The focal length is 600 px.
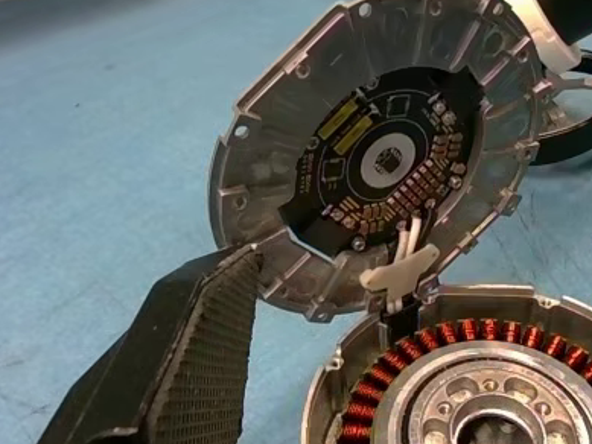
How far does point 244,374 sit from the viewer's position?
0.340 ft

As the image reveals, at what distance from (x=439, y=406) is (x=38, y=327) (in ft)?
0.48

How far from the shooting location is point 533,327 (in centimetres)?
16.6

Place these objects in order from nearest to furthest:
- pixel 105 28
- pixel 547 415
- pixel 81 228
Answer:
pixel 547 415
pixel 81 228
pixel 105 28

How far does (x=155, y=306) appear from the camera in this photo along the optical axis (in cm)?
8.2

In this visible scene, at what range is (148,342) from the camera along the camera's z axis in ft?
0.25

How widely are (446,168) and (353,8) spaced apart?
5.9 centimetres

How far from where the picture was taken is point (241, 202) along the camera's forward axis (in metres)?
0.13

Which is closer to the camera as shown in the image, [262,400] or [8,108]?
[262,400]

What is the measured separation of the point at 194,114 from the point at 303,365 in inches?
7.11

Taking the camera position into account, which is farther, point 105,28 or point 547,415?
point 105,28

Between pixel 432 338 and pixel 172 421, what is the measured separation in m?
0.11

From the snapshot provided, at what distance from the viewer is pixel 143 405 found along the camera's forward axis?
0.223 ft

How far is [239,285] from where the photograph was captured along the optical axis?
10.2 centimetres

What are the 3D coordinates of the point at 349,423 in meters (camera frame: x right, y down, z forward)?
(0.014, 0.050, 0.151)

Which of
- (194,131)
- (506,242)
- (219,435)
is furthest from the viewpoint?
(194,131)

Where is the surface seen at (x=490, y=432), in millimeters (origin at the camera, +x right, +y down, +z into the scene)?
(50, 54, 153)

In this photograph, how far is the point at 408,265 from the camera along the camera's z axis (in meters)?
0.16

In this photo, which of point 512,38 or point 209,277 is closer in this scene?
point 209,277

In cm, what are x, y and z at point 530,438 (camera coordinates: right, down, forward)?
(5.7, 5.3, 14.3)

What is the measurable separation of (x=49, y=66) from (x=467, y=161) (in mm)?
329

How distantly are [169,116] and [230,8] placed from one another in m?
0.16

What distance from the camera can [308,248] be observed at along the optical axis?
0.15 m
